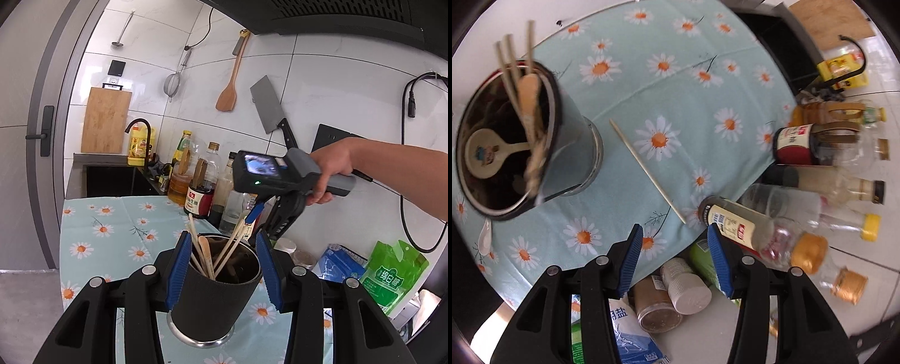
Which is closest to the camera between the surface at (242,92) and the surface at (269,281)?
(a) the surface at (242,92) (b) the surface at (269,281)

b

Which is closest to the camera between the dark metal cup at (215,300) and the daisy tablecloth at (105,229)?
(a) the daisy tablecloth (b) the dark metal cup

b

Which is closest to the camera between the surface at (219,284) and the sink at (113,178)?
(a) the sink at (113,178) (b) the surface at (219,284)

b

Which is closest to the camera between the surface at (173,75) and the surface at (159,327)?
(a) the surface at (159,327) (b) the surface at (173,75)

a

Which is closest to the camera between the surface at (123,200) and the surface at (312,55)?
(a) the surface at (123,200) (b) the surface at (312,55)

b

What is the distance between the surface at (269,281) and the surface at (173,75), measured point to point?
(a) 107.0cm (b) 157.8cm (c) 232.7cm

a

